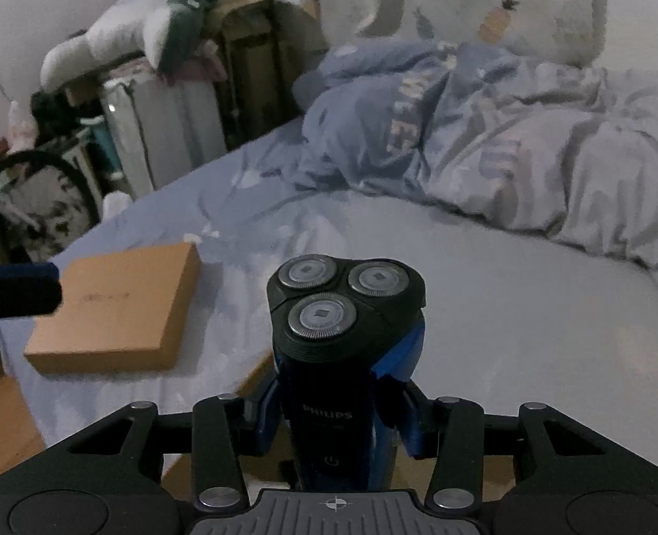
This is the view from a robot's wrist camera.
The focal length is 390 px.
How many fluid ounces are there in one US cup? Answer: Eight fluid ounces
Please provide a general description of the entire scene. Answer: A black and blue Philips electric shaver stands upright between the dark jaws of a gripper in the foreground. Behind it is a bed with a pale sheet, a rumpled quilt and a flat brown cardboard box. Assorted household items are piled in the background on the left.
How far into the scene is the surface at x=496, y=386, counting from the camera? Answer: about 478 mm
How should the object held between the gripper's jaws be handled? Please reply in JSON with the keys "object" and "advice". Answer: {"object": "electric shaver", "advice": "Grip the body firmly but gently, avoid pressing on the three round shaving heads, and take care not to press the power button."}
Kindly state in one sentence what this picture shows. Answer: The picture shows a gripper holding a rotary electric shaver in front of a bed with crumpled bedding and a cardboard box on it.
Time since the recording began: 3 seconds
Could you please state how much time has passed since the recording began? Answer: 3 seconds have passed since the recording began.
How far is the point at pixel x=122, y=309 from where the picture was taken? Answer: about 589 mm
